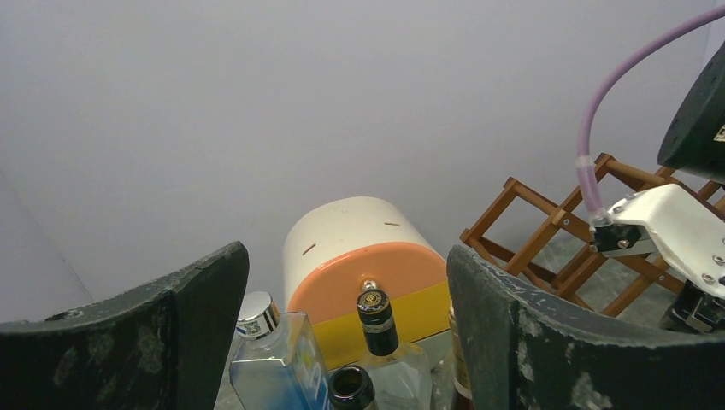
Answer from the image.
How far off is the point at <519, 357> from whoever took this picture? (Unit: centimeters) Leave out the unit. -> 8.2
Guess how far the point at <545, 305> is from the lens. (Unit: centimeters) Leave out the unit. -> 8.5
For this image, determine the depth of the point at <533, 61>. (Unit: centimeters) Leave out the unit. -> 61.6
Let me know the depth of the point at <124, 178>. (Unit: centimeters) Leave out the unit. -> 57.1
